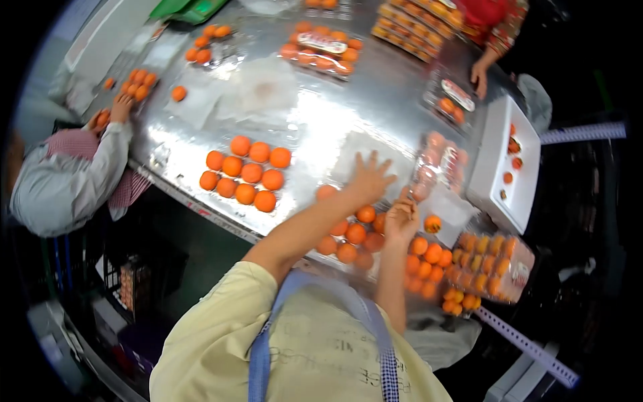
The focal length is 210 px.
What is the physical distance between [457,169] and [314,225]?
1.459 feet

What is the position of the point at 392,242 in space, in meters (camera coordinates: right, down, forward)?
(0.150, 0.086, 0.394)

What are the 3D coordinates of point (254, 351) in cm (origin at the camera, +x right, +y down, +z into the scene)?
(-6.4, 15.2, 15.9)

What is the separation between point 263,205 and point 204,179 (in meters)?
0.17

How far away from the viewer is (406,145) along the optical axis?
0.53 meters

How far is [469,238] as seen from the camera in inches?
19.11

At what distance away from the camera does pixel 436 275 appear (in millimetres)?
503

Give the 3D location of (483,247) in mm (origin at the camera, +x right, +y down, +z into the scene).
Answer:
(445, 130, 415)

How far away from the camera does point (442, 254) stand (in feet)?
1.61

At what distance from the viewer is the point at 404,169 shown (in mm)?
525

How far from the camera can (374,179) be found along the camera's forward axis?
44.6 cm

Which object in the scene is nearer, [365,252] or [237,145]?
[237,145]

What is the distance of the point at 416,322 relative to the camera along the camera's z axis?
2.614ft

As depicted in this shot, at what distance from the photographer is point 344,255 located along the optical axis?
49.1 centimetres

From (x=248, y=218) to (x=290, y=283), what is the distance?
271mm

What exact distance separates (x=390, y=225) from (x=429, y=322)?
2.514 ft

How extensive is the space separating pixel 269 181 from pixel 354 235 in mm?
237

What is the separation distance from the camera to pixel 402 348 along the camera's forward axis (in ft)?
0.75

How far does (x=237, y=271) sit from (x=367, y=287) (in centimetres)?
33.5
